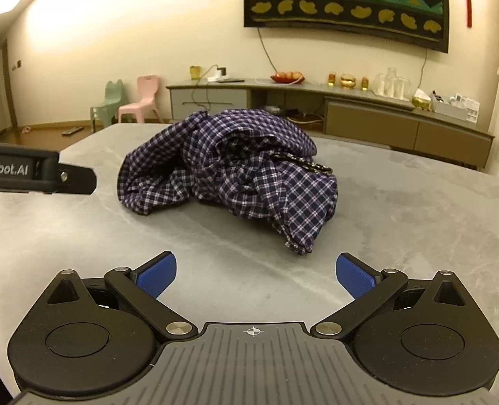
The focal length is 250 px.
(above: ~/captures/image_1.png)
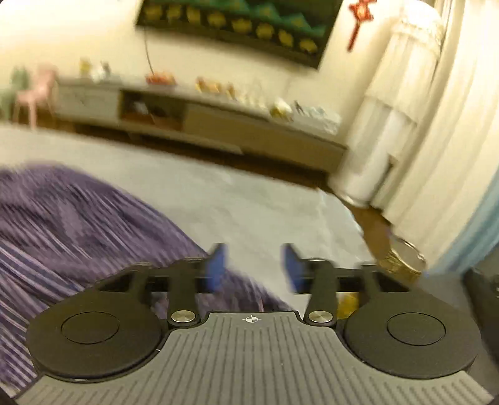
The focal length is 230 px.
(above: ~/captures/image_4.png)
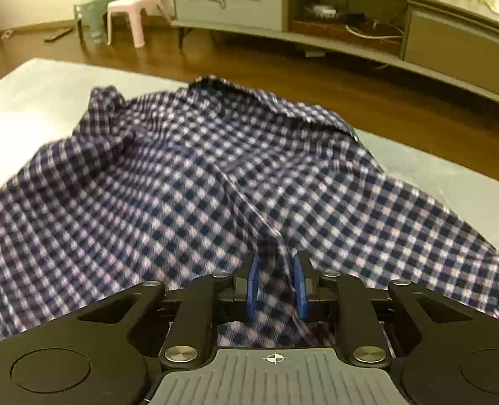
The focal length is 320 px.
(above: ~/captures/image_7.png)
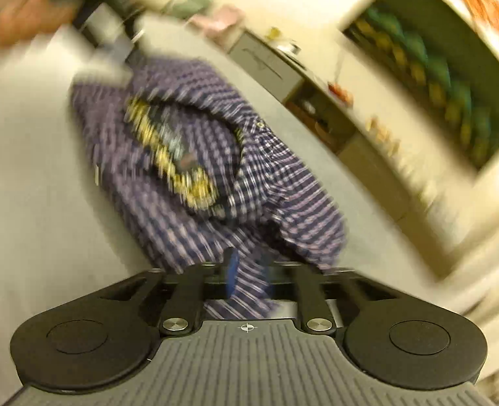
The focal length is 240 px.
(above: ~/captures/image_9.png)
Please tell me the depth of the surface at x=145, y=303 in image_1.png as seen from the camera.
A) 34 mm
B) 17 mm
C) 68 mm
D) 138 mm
C
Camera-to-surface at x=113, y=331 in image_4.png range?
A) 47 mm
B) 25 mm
A
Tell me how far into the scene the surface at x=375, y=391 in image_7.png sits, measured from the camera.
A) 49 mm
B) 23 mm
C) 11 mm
A
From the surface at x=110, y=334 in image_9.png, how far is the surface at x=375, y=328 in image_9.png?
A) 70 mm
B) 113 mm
A
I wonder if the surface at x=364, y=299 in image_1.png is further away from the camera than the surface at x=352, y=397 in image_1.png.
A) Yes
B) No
A
